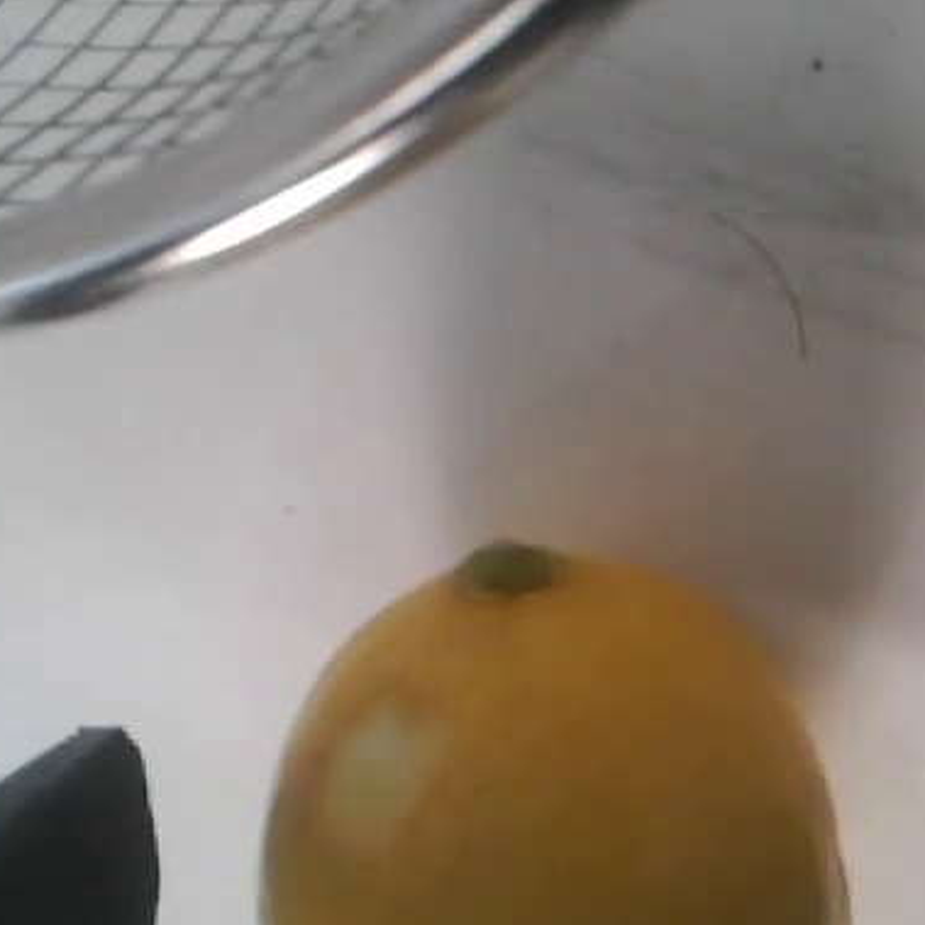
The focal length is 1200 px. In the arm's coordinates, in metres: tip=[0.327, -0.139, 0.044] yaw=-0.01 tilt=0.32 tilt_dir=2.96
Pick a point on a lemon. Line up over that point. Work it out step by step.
Lemon: pixel (555, 879)
Spot straight below the gripper: (603, 810)
Error right in the picture ≈ 0.002 m
Error up in the picture ≈ 0.007 m (measured parallel to the ground, though from here the point appears below the landing spot)
Picture right, in the arm's axes = (cos(yaw), sin(yaw)) = (cos(-0.01), sin(-0.01)) = (1.000, -0.010)
Picture up, in the arm's axes = (-sin(yaw), cos(yaw)) = (0.010, 1.000)
Move = error right × picture right + error up × picture up = 0.002 × (1.000, -0.010) + 0.007 × (0.010, 1.000) = (0.002, 0.007) m
New position = tip + move = (0.327, -0.139) + (0.002, 0.007) = (0.329, -0.132) m
Distance to move = √(0.002² + 0.007²) = 0.007 m
Already lined up (within 0.02 m)? 0.007 < 0.02, so yes
